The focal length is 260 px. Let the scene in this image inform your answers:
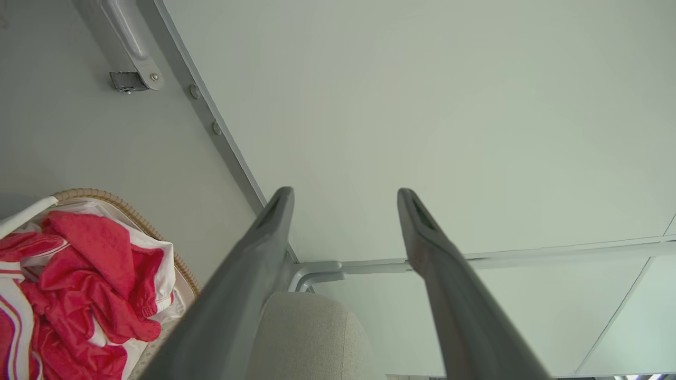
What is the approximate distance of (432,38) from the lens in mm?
486

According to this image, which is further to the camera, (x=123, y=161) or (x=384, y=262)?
(x=384, y=262)

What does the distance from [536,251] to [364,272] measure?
21.82 inches

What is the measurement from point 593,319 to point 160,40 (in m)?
1.688

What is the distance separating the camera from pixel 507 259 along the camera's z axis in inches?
32.04

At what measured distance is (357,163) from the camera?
679 mm

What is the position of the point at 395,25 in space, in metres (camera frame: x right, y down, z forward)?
(0.106, -0.293, 0.484)

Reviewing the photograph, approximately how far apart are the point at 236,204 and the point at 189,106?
0.303 m

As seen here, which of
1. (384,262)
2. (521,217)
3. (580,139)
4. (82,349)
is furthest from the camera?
(384,262)

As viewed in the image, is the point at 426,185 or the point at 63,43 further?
the point at 426,185

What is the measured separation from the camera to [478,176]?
652 mm

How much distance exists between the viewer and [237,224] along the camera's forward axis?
773 millimetres

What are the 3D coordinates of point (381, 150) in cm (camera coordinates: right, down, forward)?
(10.5, -7.5, 64.5)

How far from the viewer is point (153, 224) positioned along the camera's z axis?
1.700 feet

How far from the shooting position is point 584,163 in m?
0.579

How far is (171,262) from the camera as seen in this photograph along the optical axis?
359 millimetres

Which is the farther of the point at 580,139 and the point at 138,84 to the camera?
the point at 580,139

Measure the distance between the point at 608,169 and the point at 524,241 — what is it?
11.42 inches

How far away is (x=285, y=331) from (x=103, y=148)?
52.6cm

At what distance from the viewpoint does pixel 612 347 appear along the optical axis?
1.038m

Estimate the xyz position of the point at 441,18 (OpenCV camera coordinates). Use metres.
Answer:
(0.186, -0.296, 0.463)

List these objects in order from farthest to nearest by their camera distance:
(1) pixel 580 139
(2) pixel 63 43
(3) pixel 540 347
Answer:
(3) pixel 540 347 > (1) pixel 580 139 > (2) pixel 63 43

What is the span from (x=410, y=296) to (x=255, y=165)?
761 millimetres
